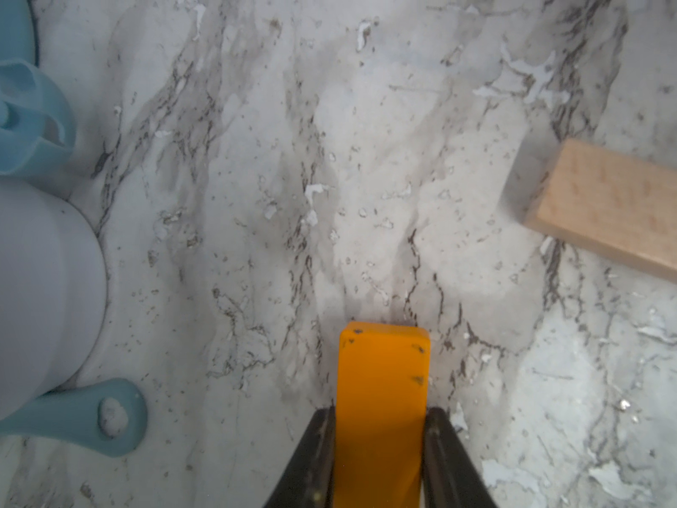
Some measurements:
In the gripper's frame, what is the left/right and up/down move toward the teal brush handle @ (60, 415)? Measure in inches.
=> Shift 5.6 in to the left and 1.2 in down.
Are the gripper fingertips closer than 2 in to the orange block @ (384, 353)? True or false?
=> True
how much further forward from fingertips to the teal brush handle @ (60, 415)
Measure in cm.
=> About 2.4 cm.
